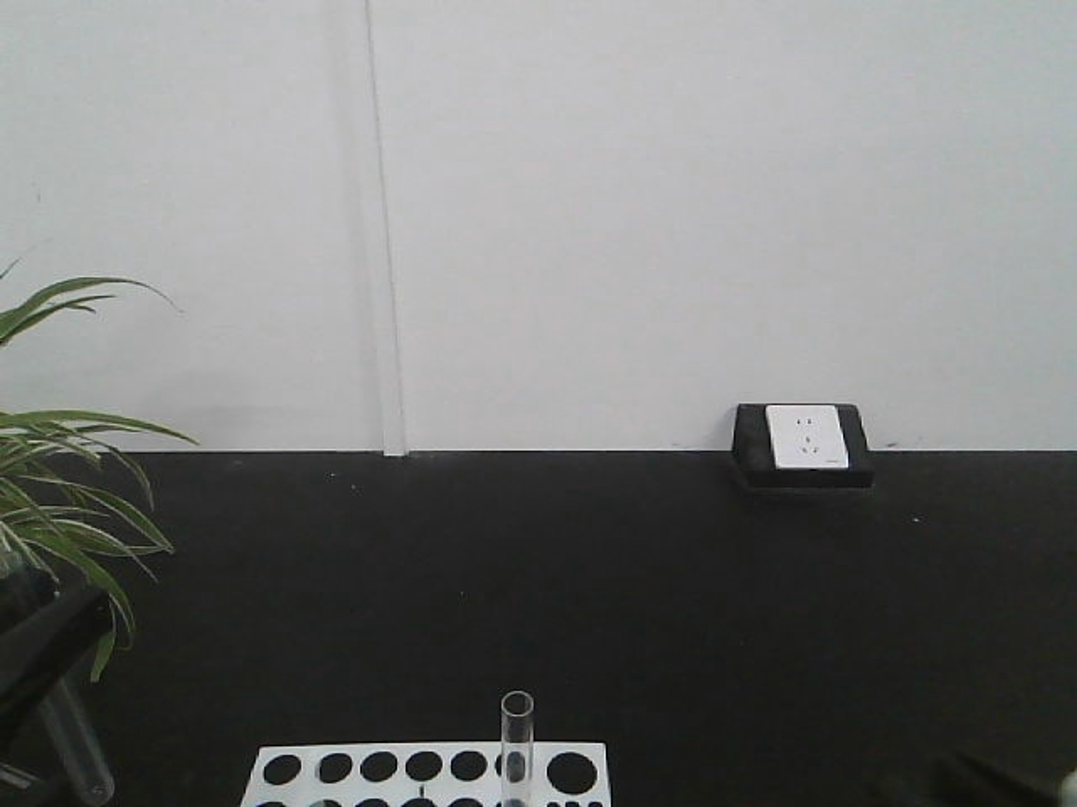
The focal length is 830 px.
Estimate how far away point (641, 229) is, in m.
0.947
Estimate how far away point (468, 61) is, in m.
0.876
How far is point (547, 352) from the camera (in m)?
1.011
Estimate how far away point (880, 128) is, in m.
0.905
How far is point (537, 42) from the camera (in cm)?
86.9
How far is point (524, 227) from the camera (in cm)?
95.0
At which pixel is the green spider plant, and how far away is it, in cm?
(59, 469), 81.4 cm
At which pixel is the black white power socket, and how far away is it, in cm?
(773, 444), 99.0 cm
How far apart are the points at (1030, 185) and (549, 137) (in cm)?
53.9
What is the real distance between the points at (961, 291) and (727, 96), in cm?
36.9
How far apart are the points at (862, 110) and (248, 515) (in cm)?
81.9
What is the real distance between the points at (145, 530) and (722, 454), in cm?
68.1
